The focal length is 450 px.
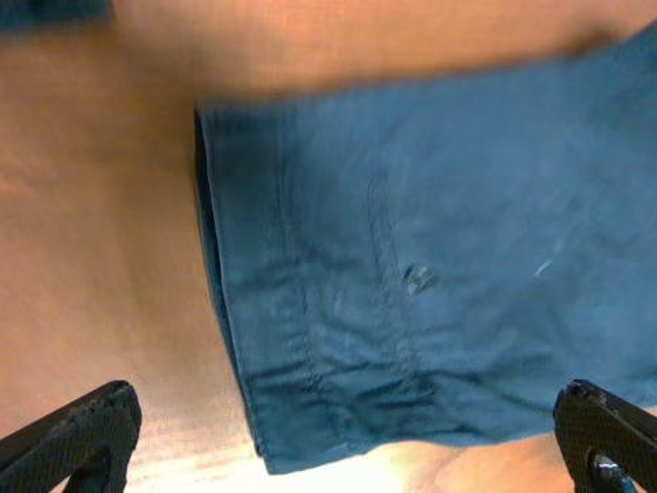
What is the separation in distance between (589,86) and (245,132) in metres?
0.261

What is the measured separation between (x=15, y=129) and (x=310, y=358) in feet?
0.663

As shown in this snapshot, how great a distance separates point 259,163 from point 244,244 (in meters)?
0.044

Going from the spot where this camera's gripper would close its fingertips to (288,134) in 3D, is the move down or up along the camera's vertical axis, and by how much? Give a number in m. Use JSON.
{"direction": "up", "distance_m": 0.096}

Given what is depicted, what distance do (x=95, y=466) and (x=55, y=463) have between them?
0.014m

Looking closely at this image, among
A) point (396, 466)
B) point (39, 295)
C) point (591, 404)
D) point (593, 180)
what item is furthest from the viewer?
point (593, 180)

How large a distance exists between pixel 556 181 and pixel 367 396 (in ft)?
0.670

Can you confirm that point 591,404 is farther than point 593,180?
No

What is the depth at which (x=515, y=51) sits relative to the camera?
0.346m

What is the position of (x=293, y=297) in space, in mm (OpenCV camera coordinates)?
(-19, 28, 245)

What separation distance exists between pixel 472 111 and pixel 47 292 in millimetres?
274

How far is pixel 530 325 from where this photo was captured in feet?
0.955

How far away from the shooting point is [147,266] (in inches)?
9.93

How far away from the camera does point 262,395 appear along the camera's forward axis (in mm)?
232

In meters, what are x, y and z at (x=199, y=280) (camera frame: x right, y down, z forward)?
(-0.074, 0.019, 0.258)

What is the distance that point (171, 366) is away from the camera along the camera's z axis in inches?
9.73

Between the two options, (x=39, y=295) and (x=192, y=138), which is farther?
(x=192, y=138)

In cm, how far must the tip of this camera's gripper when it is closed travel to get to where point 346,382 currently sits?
16.0

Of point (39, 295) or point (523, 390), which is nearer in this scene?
point (39, 295)

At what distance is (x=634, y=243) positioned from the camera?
0.333 m

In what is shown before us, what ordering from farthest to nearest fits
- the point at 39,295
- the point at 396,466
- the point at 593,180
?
the point at 593,180, the point at 396,466, the point at 39,295

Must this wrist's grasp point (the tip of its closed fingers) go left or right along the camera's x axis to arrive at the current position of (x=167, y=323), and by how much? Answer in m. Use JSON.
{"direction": "left", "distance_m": 0.092}

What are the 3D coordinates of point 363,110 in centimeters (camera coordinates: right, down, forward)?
(2.1, -8.1, 26.3)

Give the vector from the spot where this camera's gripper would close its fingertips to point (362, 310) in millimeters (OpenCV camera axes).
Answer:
(16, 3, 164)

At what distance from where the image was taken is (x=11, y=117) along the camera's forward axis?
24.7cm

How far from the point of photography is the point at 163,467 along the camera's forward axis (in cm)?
23.8

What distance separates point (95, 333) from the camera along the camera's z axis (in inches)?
9.47
